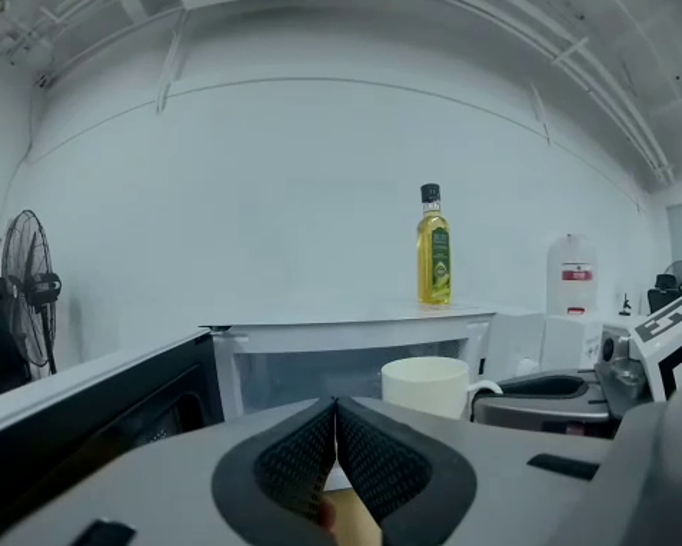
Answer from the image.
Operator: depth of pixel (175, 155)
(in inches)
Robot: 17.9 inches
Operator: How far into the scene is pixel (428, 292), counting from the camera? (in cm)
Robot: 33.5 centimetres
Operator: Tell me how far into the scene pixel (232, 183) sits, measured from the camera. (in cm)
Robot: 48.3 centimetres
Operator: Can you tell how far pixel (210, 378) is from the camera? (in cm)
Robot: 16.0 centimetres
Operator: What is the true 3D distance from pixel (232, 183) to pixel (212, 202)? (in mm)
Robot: 67 millimetres
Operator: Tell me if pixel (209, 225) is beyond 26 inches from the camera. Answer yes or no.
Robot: No
